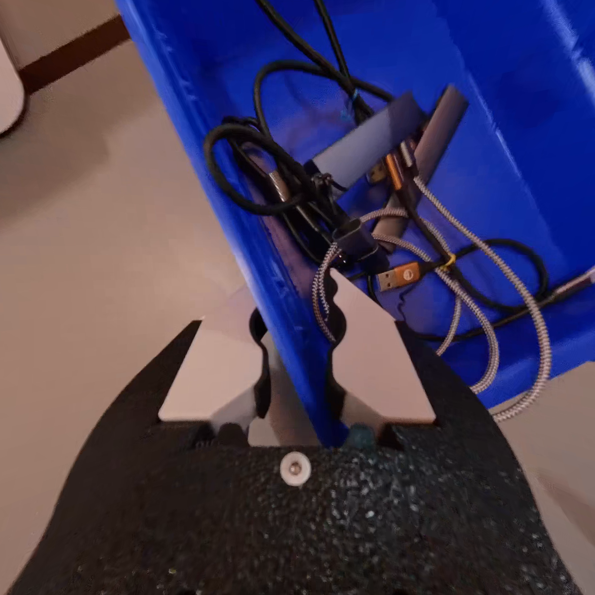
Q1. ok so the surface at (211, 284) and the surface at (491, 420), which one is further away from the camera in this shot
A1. The surface at (211, 284) is the more distant one.

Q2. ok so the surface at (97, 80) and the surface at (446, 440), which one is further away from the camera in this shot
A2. The surface at (97, 80) is the more distant one.

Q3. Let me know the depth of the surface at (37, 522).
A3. 17.4 centimetres, roughly.

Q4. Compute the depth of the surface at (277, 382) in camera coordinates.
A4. 18.0 centimetres or so.

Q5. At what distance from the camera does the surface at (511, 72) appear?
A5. Somewhere near 16.5 centimetres.

